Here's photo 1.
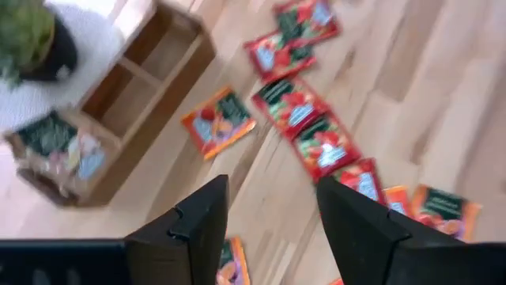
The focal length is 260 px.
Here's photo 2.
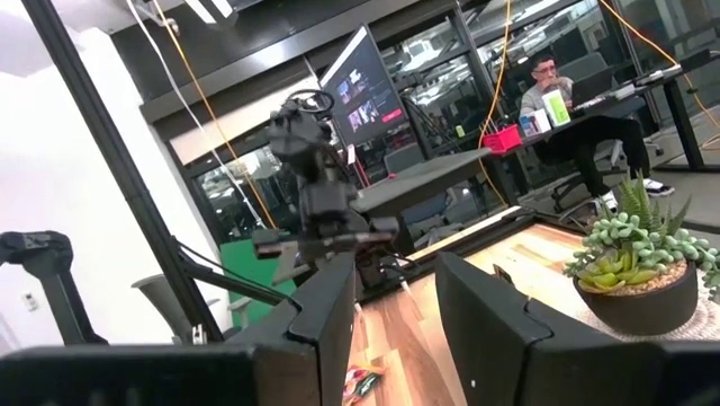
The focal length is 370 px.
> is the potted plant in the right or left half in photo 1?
Left
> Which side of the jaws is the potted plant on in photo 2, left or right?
Right
